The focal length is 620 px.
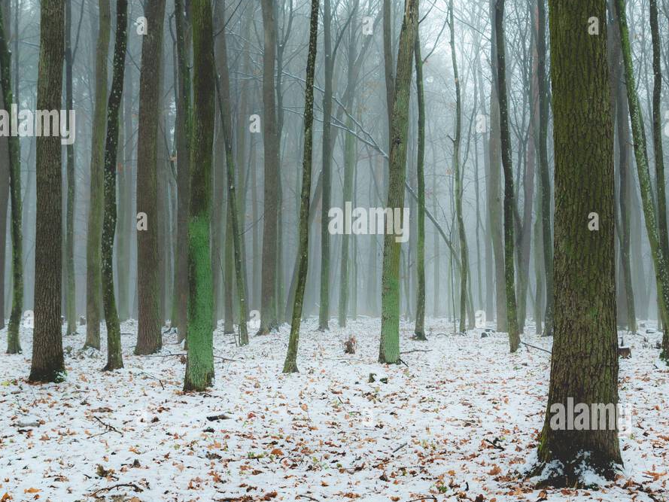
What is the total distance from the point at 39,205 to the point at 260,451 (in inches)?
192

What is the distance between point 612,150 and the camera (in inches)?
194

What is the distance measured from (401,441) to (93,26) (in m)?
19.2

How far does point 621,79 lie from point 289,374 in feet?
41.5

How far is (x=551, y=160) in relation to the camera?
91.5 feet

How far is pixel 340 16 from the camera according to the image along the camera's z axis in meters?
22.9

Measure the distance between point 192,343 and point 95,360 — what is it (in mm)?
3366

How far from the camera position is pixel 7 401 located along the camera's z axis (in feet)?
24.6

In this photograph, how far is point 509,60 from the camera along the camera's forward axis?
70.1 feet

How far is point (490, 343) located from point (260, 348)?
5.36 meters

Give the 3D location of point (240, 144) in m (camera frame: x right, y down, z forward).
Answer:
(-2.82, -3.21, 19.14)

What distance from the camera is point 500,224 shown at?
2061cm

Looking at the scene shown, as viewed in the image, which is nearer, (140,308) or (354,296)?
(140,308)

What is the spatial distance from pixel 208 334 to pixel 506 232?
6.37 meters

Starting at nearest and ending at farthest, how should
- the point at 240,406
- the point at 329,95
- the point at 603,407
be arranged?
the point at 603,407, the point at 240,406, the point at 329,95

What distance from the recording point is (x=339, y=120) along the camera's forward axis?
957 inches

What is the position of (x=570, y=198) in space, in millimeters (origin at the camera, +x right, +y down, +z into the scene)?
(1828, -407, 4754)

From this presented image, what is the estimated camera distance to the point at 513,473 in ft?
16.4

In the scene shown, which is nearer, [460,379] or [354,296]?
[460,379]

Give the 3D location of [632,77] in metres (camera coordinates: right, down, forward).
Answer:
(4.20, -2.45, 8.60)

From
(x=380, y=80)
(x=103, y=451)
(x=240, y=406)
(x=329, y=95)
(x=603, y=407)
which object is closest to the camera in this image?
(x=603, y=407)

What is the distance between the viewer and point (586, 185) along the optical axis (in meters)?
4.70

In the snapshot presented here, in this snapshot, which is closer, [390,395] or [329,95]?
[390,395]
